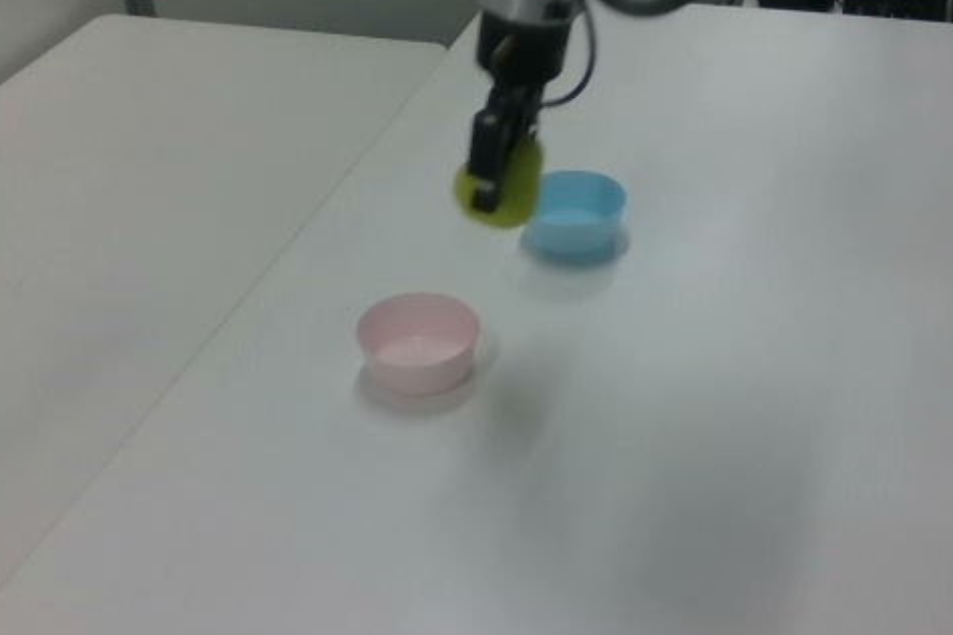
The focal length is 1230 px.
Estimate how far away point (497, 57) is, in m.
0.976
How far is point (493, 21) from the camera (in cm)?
96.9
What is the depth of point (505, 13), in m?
0.946
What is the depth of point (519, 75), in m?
0.978
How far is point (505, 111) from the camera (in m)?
0.993
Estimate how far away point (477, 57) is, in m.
0.996
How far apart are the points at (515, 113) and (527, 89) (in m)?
0.030
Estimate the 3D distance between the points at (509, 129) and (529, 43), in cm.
8.3
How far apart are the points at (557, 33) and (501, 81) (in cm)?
5.8
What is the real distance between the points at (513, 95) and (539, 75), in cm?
2.7
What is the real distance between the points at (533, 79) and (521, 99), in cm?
3.4
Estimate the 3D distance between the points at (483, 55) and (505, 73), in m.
0.025
